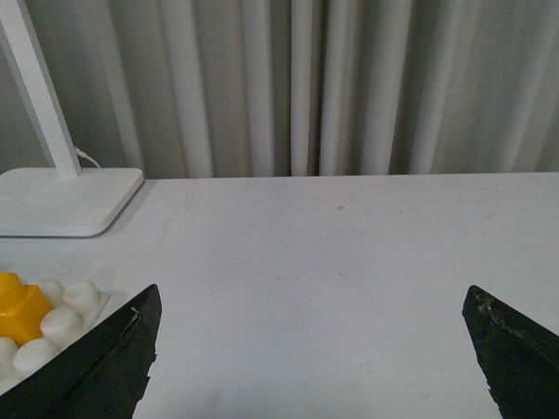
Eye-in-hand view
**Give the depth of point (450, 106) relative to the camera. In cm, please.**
Around 53 centimeters.

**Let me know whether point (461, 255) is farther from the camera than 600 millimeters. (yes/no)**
No.

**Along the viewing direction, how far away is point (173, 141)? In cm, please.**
Around 58 centimeters.

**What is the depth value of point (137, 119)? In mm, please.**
Around 549 millimeters.

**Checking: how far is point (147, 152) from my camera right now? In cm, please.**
Around 58 centimeters.

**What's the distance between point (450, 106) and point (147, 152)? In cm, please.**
Around 46 centimeters.

